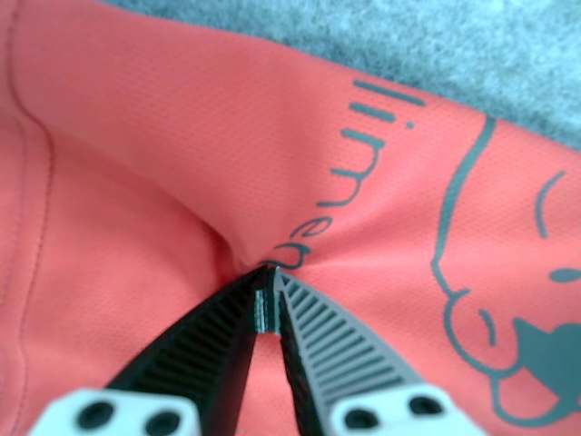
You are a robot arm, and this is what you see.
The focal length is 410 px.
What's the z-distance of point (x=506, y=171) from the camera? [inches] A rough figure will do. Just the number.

5

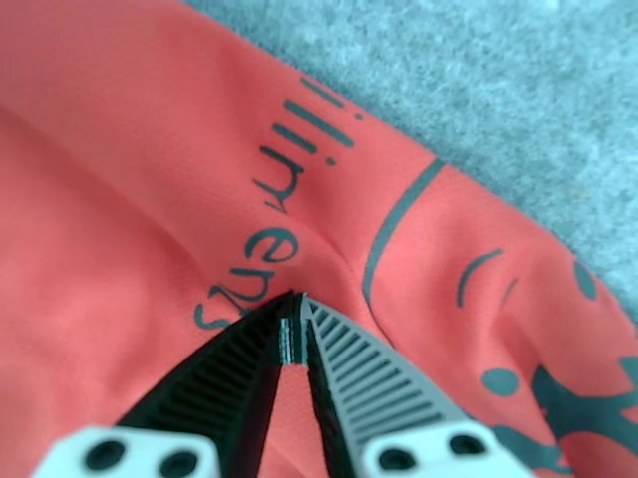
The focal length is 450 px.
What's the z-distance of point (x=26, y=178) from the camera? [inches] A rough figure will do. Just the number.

5

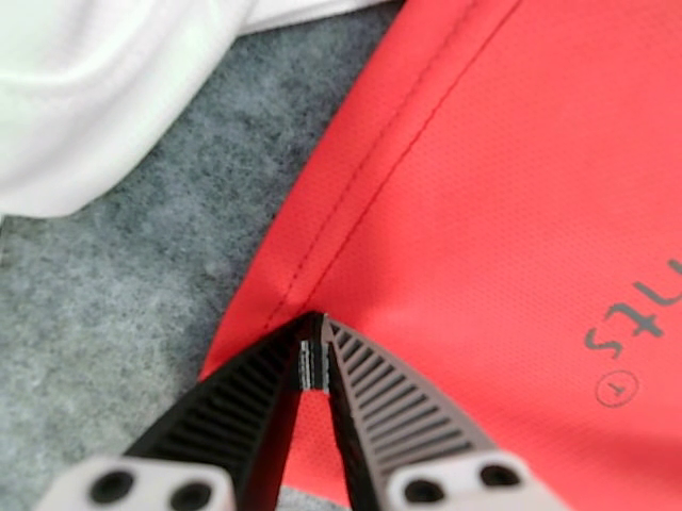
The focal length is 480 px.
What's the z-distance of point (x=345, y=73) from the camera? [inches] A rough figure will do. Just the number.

5

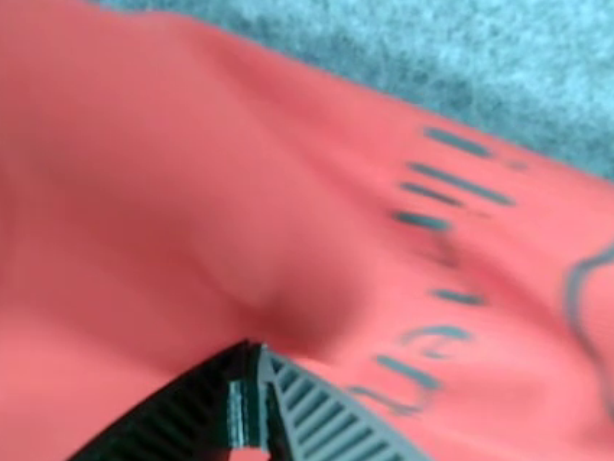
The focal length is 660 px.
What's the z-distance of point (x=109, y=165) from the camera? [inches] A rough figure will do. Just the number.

5

